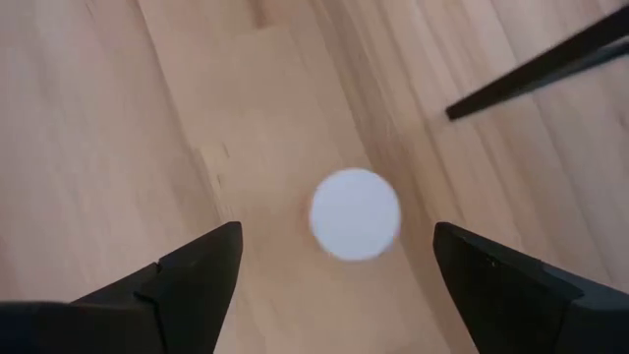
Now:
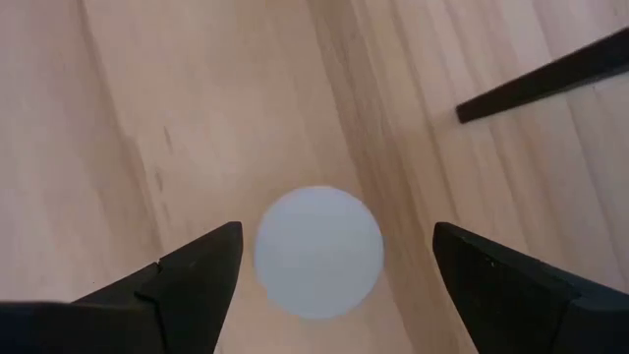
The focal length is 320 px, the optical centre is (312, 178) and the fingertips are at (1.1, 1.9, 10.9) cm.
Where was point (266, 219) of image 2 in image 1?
[315, 202]
